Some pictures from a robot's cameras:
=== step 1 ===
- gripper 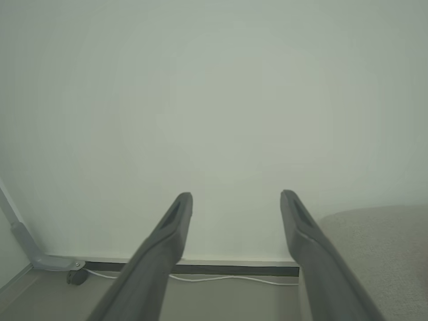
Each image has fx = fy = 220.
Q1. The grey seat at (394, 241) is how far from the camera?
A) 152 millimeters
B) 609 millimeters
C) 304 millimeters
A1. C

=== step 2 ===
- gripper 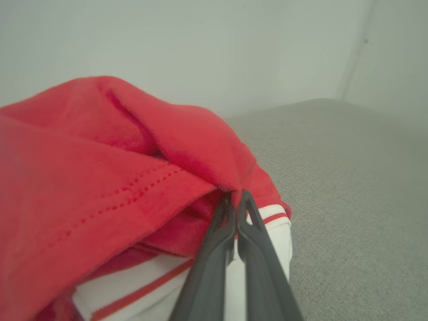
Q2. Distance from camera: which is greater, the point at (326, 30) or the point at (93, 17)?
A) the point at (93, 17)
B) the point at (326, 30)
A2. B

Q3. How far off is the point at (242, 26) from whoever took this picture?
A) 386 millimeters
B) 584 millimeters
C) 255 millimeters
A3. B

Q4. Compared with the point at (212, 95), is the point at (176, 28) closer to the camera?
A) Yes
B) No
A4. A

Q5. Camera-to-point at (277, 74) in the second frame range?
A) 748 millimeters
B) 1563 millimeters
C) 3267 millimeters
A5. A

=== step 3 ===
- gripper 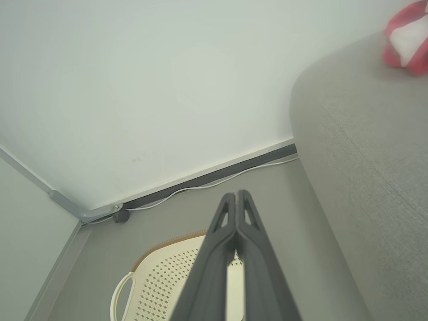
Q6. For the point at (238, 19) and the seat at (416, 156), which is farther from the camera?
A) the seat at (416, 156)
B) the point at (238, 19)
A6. B

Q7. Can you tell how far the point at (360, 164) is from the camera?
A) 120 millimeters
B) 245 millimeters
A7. B

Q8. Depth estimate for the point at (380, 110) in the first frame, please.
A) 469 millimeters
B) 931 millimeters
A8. A

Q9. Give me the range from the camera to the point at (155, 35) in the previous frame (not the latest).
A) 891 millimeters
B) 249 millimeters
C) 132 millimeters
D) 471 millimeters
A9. D

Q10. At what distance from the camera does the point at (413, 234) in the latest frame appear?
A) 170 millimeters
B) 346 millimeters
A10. A

